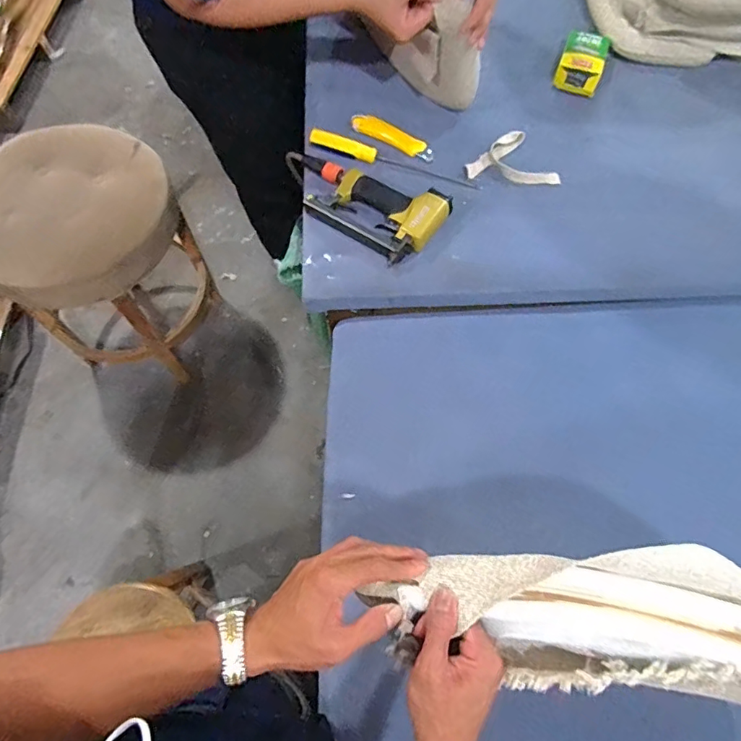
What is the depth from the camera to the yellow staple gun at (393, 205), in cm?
78.0
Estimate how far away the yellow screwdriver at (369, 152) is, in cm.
82.3
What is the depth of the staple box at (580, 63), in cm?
91.4
